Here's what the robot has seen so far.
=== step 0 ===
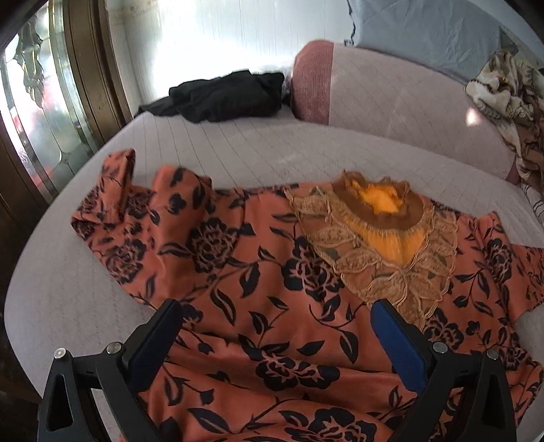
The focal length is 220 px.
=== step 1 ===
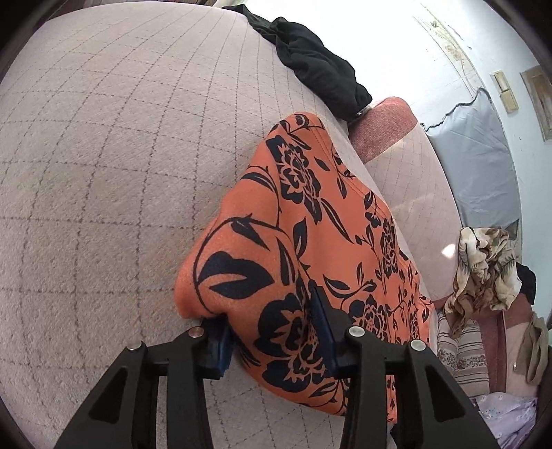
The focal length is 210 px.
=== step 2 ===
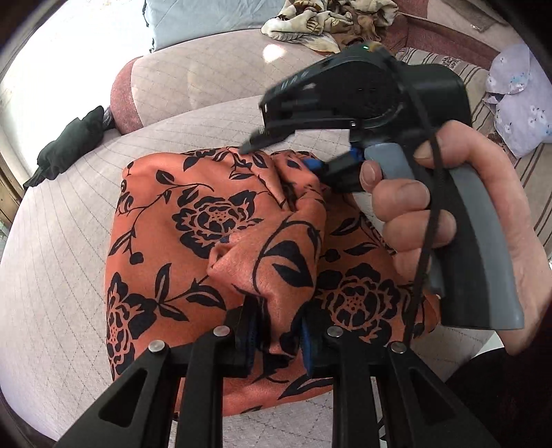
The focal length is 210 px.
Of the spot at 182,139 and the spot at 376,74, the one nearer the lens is the spot at 376,74.
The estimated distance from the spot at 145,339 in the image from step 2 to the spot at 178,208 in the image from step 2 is 9.6 cm.
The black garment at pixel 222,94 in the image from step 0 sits 41.8 cm from the camera.
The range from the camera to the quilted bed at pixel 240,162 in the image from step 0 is 31.7 cm.
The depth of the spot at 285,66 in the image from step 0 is 49.6 cm.
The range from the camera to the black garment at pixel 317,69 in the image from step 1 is 32.6 cm.
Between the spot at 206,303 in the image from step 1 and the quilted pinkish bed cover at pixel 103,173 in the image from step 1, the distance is 9.9 cm.
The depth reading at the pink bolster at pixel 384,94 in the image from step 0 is 39.8 cm.
